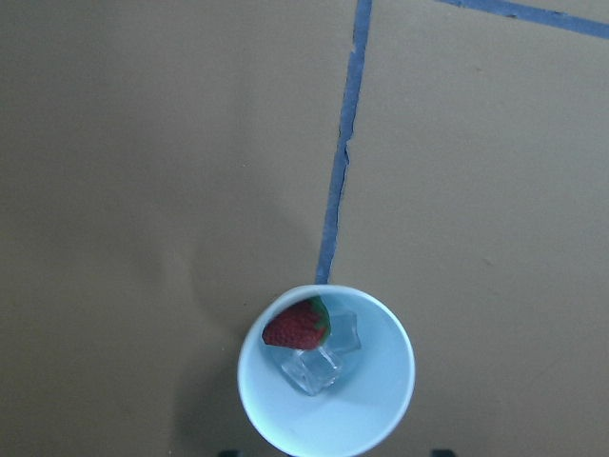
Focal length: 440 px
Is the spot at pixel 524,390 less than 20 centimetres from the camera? No
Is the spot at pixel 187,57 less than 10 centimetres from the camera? No
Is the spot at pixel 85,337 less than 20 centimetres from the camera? No
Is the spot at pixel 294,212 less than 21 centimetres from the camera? No
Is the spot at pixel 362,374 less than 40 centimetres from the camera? Yes
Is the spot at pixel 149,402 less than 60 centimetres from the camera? Yes
